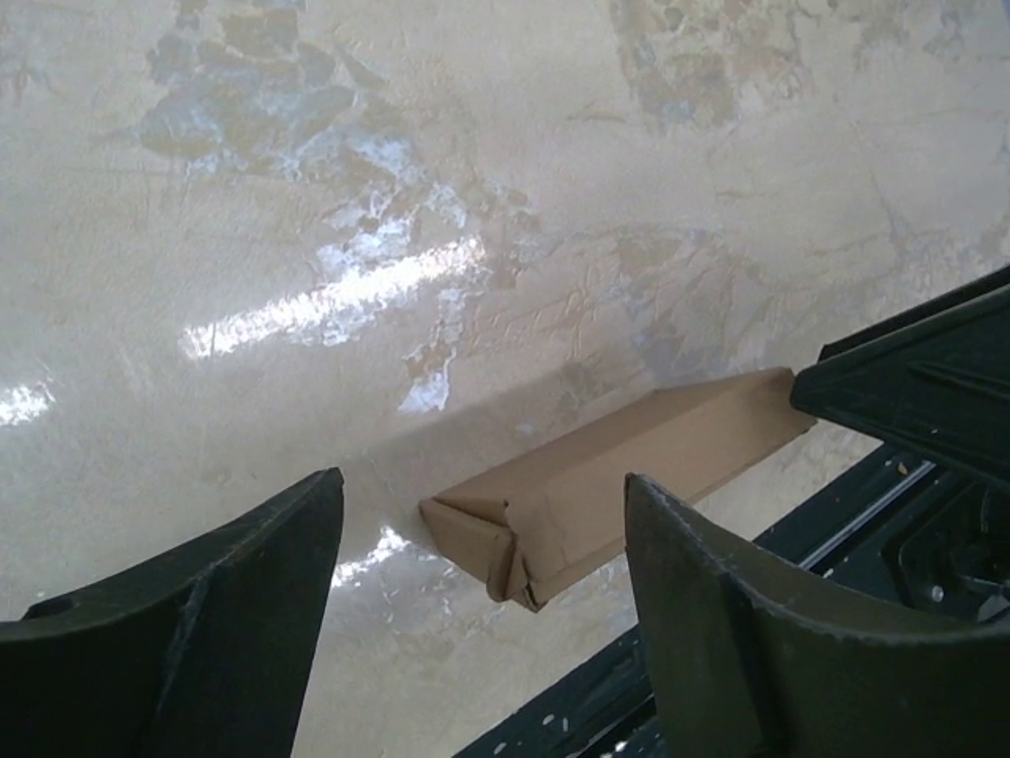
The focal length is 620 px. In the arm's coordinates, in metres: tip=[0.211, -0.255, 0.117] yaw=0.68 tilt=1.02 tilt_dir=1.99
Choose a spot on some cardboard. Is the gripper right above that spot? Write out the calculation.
Cardboard: at (531, 525)
Spot straight below the gripper: (385, 475)
Gap right in the image ≈ 0.025 m
Gap up in the image ≈ -0.012 m
Image right, in the arm's axes = (cos(yaw), sin(yaw)) = (cos(0.68), sin(0.68)) = (0.778, 0.629)
Image up, in the arm's axes = (-sin(yaw), cos(yaw)) = (-0.629, 0.778)
Move = gap right × image right + gap up × image up = 0.025 × (0.778, 0.629) + (-0.012) × (-0.629, 0.778) = (0.027, 0.006) m
Target = tip + move = (0.211, -0.255) + (0.027, 0.006) = (0.238, -0.249) m
Distance to move = √(0.027² + 0.006²) = 0.028 m
Lined up (within 0.02 m)? 0.028 ≥ 0.02, so no
